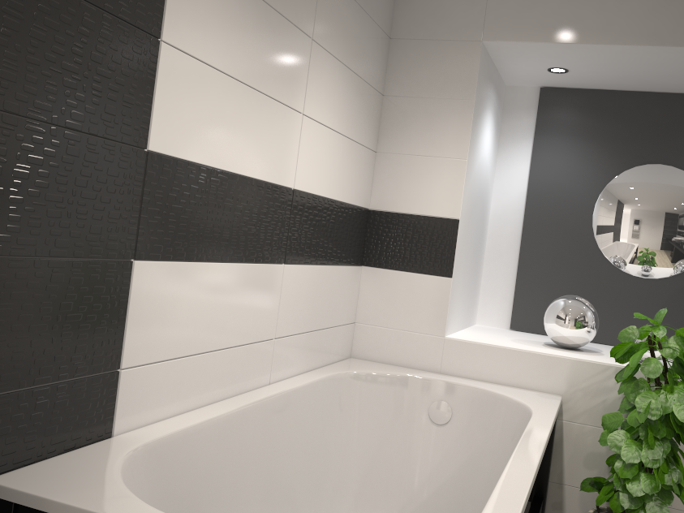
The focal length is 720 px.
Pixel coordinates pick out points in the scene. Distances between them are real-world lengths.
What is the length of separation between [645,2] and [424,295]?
5.35ft

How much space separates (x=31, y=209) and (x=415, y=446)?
2177mm

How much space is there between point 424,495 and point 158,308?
5.70 ft

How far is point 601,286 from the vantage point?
3.90m

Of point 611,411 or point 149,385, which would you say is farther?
point 611,411

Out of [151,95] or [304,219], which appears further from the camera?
[304,219]

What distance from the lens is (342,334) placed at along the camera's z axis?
3.38m

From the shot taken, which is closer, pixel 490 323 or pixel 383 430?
pixel 383 430

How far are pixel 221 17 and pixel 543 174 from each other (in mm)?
2460

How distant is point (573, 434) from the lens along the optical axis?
124 inches

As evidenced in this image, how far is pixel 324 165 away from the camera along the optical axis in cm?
291

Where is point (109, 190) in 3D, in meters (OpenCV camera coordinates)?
(-0.55, -0.16, 1.72)

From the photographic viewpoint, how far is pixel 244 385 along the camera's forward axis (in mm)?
2501

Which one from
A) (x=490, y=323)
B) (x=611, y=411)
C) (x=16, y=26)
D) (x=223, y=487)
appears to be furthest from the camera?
(x=490, y=323)

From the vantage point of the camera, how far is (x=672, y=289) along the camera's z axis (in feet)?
12.4

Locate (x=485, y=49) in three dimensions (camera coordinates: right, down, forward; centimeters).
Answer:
(69, -100, 343)

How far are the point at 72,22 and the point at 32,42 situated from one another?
0.41ft

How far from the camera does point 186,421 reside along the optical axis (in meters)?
2.06

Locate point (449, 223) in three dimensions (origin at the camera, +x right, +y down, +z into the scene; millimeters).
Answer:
(505, -155, 3371)

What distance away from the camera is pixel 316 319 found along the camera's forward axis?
9.98ft

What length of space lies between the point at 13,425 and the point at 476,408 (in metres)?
2.06

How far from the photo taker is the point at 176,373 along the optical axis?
2090mm

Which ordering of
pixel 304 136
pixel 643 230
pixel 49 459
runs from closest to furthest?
pixel 49 459, pixel 304 136, pixel 643 230
